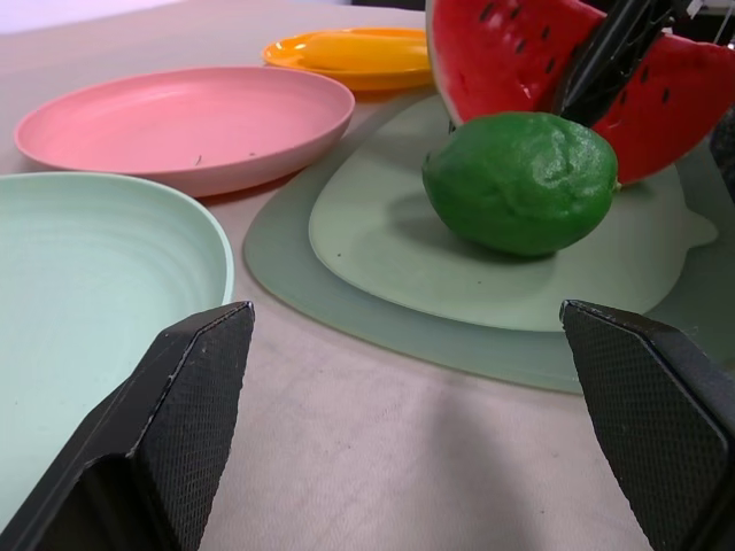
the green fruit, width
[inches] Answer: about 2.5 in
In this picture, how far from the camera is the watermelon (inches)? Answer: about 8.3 in
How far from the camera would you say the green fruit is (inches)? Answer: about 6.0 in
